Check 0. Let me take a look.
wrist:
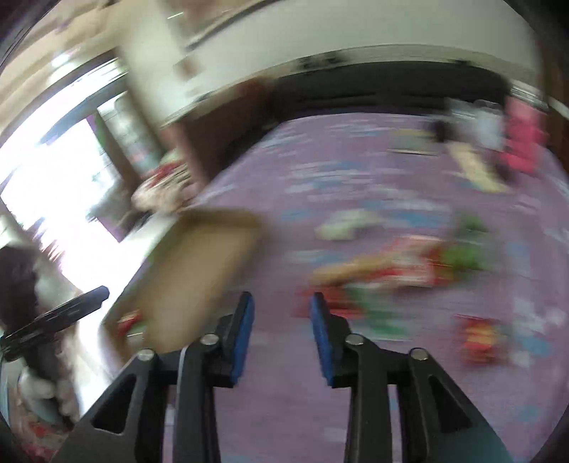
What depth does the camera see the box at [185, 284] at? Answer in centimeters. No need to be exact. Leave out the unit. 31
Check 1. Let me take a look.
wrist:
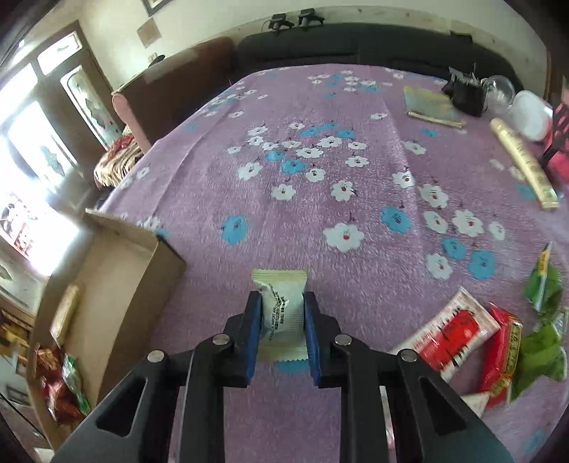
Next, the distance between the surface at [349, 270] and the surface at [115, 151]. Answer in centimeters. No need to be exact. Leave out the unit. 240
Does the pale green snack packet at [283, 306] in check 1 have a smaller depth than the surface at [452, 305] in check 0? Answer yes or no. Yes.
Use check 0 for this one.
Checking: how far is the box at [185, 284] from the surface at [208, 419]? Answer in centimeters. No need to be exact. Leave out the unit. 30
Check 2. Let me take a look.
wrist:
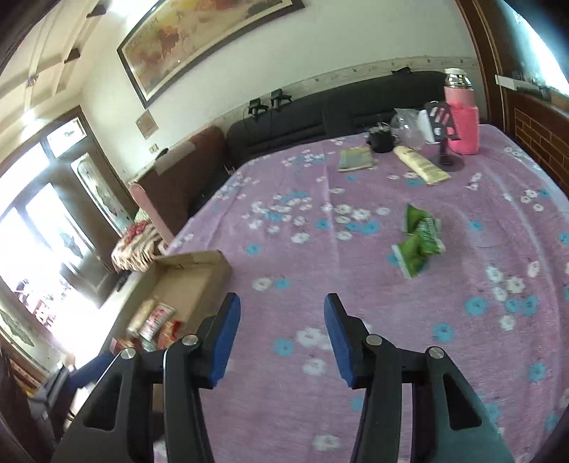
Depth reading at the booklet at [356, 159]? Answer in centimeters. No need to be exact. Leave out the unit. 45
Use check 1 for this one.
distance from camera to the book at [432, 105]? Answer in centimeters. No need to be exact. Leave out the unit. 21
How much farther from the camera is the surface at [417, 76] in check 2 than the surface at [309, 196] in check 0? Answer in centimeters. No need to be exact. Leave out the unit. 54
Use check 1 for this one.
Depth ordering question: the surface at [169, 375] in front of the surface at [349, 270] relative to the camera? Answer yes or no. Yes.
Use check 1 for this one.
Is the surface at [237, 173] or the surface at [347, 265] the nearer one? surface at [347, 265]
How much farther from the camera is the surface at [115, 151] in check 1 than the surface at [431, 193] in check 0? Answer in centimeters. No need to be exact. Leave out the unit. 130
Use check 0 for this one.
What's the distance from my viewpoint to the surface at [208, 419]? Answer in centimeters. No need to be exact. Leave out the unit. 4
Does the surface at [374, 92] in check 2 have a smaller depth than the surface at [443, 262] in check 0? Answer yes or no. No.
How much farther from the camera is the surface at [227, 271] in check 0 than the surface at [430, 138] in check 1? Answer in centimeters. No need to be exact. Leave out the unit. 9
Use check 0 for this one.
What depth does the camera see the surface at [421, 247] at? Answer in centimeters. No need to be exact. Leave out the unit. 21
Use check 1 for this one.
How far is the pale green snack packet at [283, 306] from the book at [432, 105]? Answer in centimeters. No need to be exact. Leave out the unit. 32
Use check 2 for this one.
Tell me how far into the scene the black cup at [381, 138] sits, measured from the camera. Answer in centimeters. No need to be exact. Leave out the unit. 42
